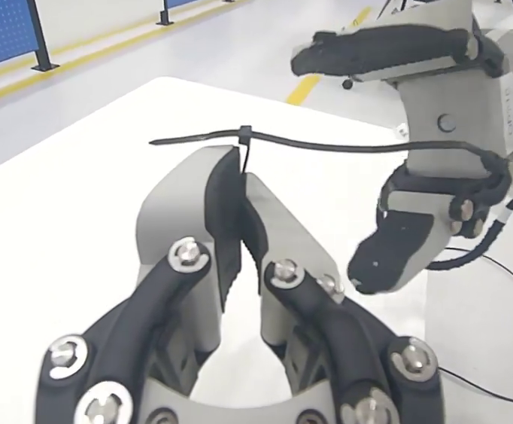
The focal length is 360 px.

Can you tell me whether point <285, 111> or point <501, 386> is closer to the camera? point <285, 111>
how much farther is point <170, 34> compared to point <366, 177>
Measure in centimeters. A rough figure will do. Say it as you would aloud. two hundred sixty-six centimetres
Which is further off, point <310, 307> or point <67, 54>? point <67, 54>
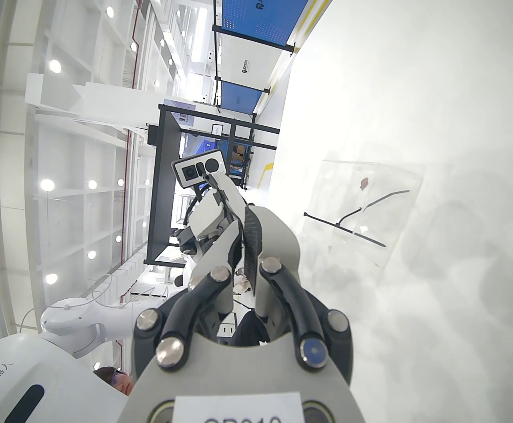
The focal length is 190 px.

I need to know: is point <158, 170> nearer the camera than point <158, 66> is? yes
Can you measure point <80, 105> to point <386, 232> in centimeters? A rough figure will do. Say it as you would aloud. three hundred fifteen centimetres
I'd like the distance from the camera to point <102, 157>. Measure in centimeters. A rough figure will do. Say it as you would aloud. three hundred fifteen centimetres
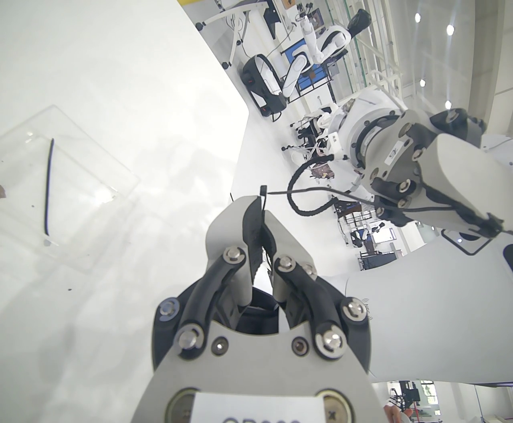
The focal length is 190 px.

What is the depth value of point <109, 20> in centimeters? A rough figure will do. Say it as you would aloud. twenty-five centimetres
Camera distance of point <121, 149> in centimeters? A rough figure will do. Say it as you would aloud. twenty-three centimetres
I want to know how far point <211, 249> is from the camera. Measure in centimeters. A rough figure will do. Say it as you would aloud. ten centimetres
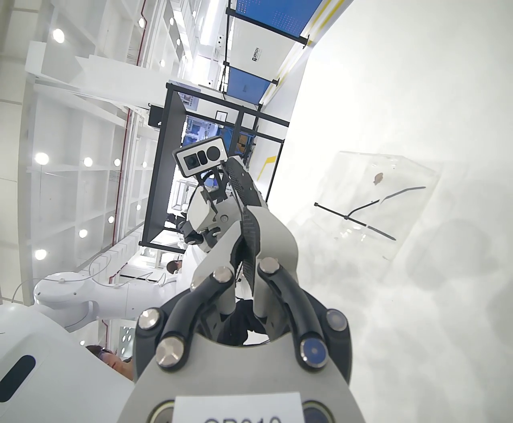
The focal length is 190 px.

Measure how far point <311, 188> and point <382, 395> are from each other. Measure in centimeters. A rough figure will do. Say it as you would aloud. twenty-nine centimetres
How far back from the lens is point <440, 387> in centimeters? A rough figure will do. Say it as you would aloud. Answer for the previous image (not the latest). three hundred thirty-two centimetres
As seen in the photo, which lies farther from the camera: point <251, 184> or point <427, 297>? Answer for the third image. point <251, 184>
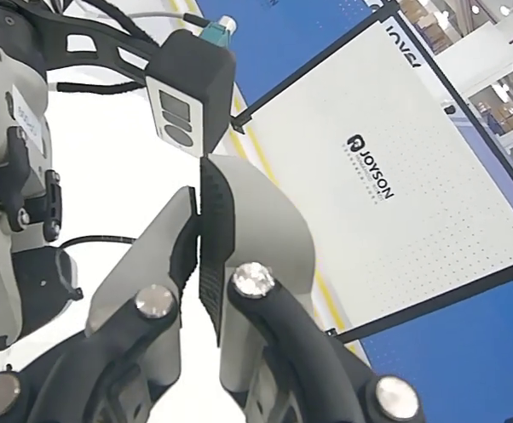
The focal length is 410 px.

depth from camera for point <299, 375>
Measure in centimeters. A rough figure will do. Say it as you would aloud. eight centimetres
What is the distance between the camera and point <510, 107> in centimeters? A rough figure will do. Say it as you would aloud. four hundred seven centimetres
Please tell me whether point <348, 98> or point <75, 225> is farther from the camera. point <348, 98>
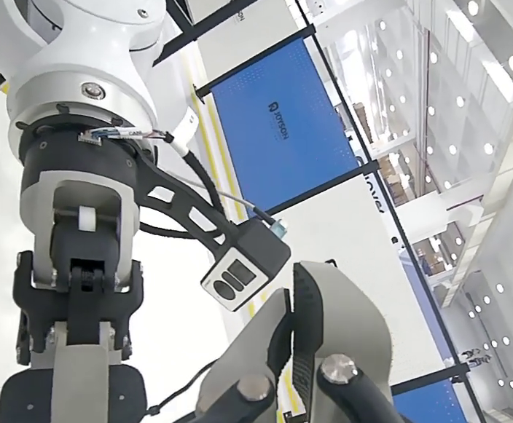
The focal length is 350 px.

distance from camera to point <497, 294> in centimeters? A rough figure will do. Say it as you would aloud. four hundred seventy-three centimetres
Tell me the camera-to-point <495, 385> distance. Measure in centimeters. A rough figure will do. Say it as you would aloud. four hundred forty-eight centimetres
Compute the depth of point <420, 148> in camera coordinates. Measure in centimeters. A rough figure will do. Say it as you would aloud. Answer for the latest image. four hundred forty-eight centimetres
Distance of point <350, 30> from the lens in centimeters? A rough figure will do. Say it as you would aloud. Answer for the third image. one hundred ninety-eight centimetres
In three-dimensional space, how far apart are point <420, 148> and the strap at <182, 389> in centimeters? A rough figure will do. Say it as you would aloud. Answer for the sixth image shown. four hundred sixty-seven centimetres
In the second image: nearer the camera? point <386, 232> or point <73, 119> point <386, 232>
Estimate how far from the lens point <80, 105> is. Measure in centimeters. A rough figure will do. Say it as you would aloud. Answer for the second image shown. two hundred twenty centimetres
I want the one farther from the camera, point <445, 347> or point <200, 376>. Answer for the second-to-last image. point <445, 347>
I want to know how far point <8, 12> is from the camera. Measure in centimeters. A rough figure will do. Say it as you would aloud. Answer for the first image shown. one hundred ninety-one centimetres
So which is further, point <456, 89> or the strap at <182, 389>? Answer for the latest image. point <456, 89>
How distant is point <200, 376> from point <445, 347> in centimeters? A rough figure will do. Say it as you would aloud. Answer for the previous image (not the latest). one hundred one centimetres
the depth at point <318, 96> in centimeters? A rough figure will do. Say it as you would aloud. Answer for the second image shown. thirty-seven centimetres
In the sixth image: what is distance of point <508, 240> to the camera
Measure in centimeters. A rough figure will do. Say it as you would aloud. four hundred fourteen centimetres
